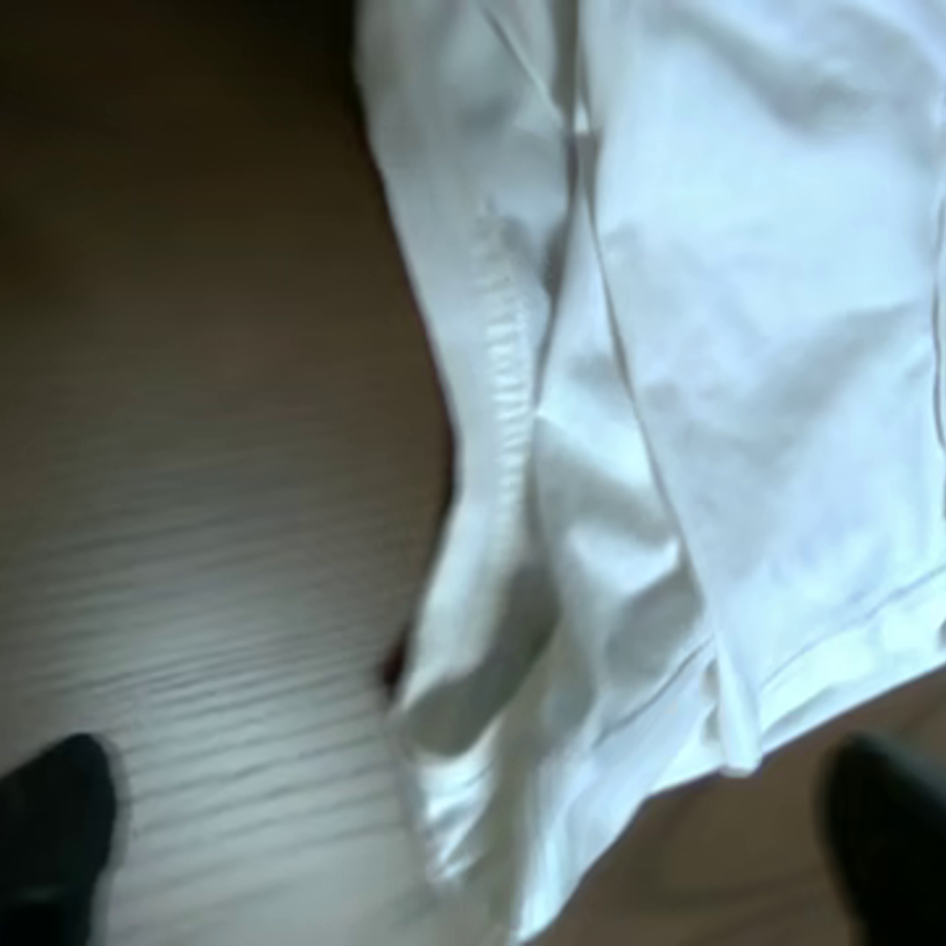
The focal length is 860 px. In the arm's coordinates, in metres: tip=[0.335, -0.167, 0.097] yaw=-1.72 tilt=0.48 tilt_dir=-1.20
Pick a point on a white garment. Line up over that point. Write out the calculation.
White garment: at (855, 253)
Going straight down, the gripper lands at: (278, 530)
Offset right in the picture ≈ 0.154 m
Offset up in the picture ≈ 0.062 m
Picture right, in the arm's axes = (cos(yaw), sin(yaw)) = (cos(-1.72), sin(-1.72)) = (-0.149, -0.989)
Picture up, in the arm's axes = (-sin(yaw), cos(yaw)) = (0.989, -0.149)
Move = offset right * picture right + offset up * picture up = 0.154 * (-0.149, -0.989) + 0.062 * (0.989, -0.149) = (0.038, -0.162) m
New position = tip + move = (0.335, -0.167) + (0.038, -0.162) = (0.373, -0.329) m
Length of the move = sqrt(0.038^2 + (-0.162)^2) = 0.166 m
Lined up to begin with (within 0.02 m)? 0.166 >= 0.02, so no
